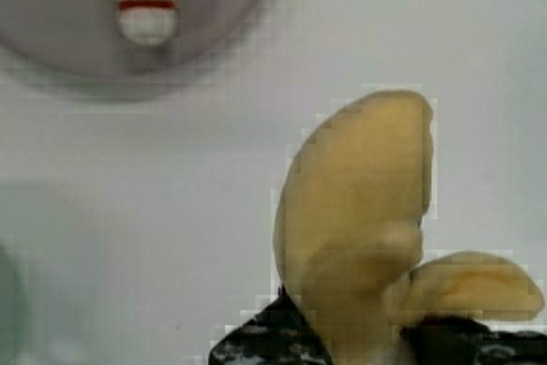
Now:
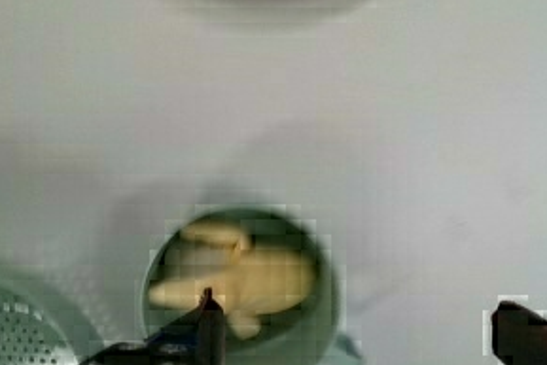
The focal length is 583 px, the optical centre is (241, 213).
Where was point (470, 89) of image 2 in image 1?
out of view
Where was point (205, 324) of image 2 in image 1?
on the gripper
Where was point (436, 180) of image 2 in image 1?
out of view
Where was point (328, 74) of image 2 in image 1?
out of view
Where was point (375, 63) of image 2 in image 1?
out of view
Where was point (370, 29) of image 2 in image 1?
out of view
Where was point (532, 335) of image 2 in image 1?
on the gripper
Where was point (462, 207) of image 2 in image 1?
out of view
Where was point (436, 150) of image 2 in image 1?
out of view
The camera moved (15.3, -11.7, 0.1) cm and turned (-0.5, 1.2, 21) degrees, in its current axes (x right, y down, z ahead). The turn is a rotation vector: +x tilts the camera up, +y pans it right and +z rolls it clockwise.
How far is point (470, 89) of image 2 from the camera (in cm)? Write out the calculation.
Match in image 1: out of view, so can't triangulate
Estimated depth ≈ 42.5 cm
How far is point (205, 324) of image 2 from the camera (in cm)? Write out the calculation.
Match in image 1: it moves with the camera, so can't triangulate
Estimated depth ≈ 13.7 cm
